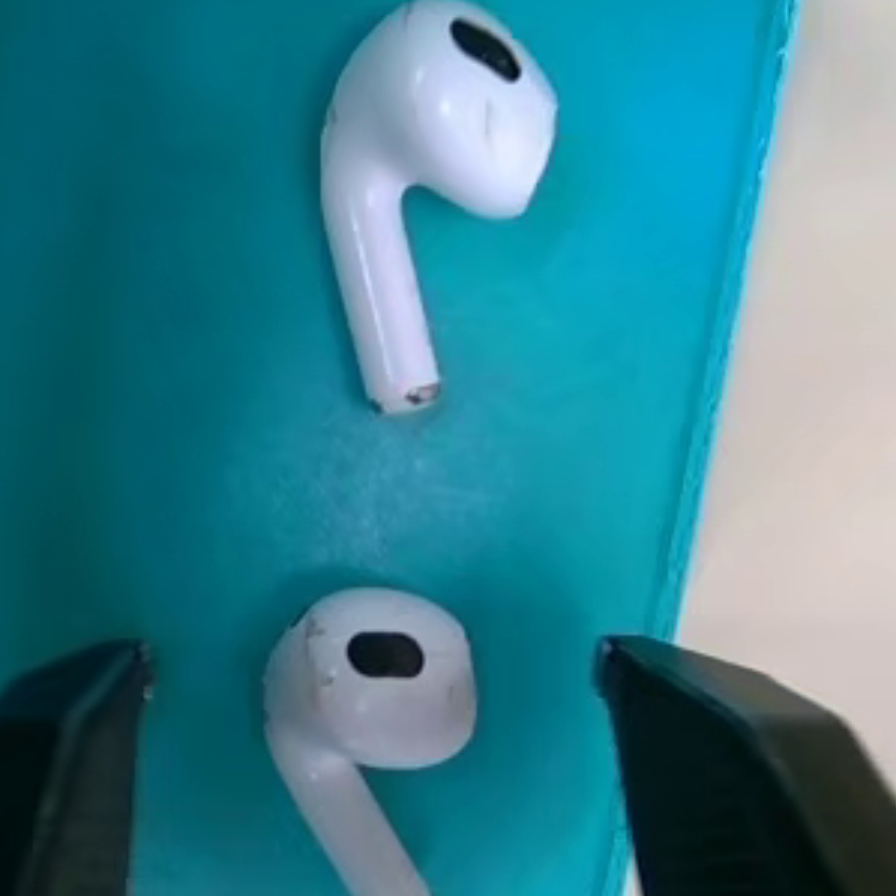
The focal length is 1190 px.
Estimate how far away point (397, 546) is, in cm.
11.3
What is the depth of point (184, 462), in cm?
11.0
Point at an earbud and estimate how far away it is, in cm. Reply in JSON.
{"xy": [364, 699], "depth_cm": 10.1}
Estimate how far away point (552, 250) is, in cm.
11.2
